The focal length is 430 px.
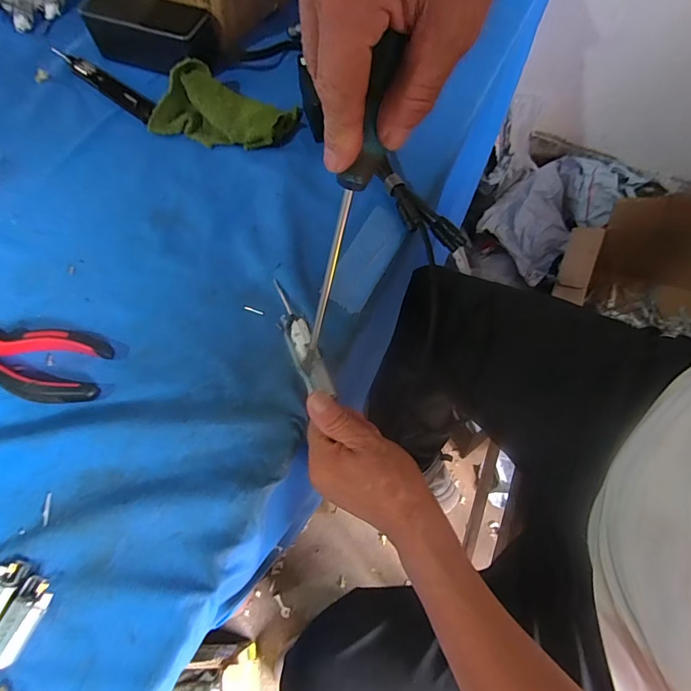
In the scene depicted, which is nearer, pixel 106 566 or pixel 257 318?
pixel 106 566

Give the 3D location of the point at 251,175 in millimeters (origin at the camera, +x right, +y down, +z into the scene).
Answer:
(-90, -165, 438)

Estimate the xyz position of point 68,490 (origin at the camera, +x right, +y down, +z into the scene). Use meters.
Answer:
(-0.197, 0.105, 0.317)

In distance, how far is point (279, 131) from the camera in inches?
17.66

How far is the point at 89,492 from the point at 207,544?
3.76 inches

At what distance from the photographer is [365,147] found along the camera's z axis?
0.731ft

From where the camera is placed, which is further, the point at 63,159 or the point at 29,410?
the point at 63,159

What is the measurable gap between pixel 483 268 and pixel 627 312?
352mm

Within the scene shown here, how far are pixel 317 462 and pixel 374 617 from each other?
0.259 m

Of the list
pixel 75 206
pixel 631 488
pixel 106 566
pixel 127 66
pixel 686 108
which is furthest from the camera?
pixel 686 108

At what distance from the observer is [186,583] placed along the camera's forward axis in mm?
285

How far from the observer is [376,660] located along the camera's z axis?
36.8 cm

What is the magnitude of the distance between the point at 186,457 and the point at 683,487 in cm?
35.9

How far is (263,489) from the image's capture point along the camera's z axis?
310 millimetres

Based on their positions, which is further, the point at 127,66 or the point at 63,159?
the point at 127,66

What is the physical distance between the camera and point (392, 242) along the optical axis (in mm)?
409

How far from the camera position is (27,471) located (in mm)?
322

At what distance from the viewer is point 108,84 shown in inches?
19.28

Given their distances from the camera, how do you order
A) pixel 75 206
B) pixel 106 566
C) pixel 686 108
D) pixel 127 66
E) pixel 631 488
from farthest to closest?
pixel 686 108, pixel 127 66, pixel 75 206, pixel 631 488, pixel 106 566

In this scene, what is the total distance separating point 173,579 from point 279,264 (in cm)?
25.3

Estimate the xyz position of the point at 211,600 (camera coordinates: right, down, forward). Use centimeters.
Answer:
(-8.8, 17.0, 28.4)

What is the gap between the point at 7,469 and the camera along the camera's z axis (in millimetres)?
321

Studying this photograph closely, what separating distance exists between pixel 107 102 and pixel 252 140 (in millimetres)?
174
